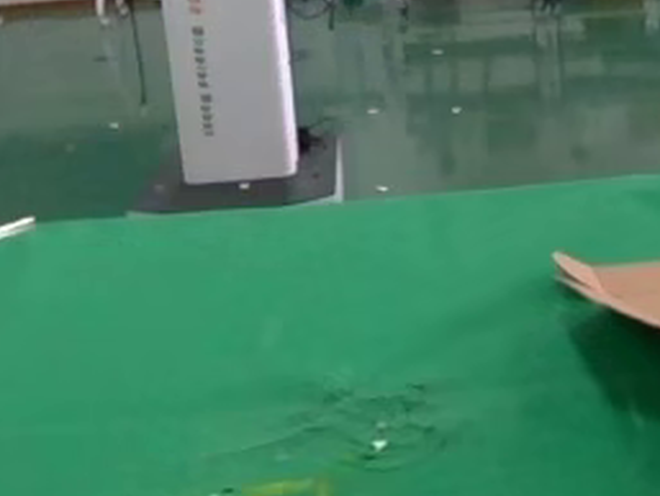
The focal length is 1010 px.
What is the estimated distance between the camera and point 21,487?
550 millimetres

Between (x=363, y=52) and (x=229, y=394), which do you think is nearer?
(x=229, y=394)

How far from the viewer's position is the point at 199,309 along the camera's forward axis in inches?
28.52

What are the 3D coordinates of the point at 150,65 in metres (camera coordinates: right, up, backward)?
(-0.920, 0.939, -5.146)

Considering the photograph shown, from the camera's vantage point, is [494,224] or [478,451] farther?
[494,224]

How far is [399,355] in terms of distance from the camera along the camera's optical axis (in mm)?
641

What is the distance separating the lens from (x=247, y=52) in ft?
9.088

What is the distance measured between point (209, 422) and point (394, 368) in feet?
0.385

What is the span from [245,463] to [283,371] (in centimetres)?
9.9

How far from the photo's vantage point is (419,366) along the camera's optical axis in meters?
0.628

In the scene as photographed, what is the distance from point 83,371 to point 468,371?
246 millimetres

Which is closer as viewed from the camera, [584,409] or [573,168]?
[584,409]

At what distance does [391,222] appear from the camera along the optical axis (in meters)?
0.846

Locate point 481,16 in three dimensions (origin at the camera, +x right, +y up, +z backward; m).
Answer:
(0.802, 1.221, -5.229)

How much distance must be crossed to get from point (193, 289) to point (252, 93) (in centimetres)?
214.4

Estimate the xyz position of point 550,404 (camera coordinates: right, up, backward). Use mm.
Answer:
(125, -87, -574)

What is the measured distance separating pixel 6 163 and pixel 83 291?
3.301 meters

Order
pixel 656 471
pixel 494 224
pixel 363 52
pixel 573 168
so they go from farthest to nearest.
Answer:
pixel 363 52, pixel 573 168, pixel 494 224, pixel 656 471

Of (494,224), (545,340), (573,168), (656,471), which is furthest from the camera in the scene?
(573,168)

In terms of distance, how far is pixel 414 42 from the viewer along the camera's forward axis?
4.905 metres

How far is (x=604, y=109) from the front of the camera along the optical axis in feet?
12.107

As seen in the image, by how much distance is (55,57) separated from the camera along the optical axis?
5386 millimetres

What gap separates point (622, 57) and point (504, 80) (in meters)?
0.586
